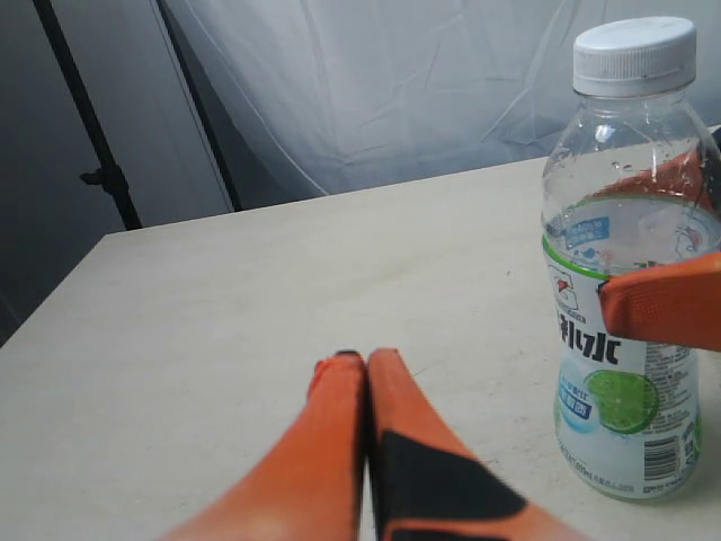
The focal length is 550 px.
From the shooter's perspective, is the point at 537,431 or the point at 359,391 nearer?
the point at 359,391

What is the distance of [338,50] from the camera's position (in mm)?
764

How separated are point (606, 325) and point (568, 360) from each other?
0.284 ft

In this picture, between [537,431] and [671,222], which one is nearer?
[671,222]

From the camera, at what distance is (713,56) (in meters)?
0.72

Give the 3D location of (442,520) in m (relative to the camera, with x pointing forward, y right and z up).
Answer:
(0.061, 0.009, -0.030)

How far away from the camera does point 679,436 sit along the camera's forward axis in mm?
271

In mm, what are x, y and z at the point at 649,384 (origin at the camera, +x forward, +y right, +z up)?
(255, 132, -63)

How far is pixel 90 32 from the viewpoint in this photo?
3.001ft

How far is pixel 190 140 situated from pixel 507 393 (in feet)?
2.45

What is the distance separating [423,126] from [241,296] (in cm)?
39.4

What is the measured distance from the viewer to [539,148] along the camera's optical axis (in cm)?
80.1

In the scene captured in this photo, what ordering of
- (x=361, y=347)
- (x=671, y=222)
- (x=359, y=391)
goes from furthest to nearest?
(x=361, y=347) > (x=671, y=222) > (x=359, y=391)

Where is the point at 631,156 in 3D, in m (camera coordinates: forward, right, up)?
(0.218, 0.106, 0.035)

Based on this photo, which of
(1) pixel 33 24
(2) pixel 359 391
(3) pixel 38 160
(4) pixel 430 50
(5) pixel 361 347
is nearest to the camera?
(2) pixel 359 391

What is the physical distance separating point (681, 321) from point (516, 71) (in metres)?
0.64

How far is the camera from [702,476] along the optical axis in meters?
0.30

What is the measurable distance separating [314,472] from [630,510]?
0.926 ft

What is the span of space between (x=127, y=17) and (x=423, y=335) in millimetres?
717

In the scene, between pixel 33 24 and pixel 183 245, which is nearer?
pixel 183 245

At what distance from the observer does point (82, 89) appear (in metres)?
0.80

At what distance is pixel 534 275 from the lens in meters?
0.49

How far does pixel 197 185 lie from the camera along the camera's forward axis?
3.322 feet
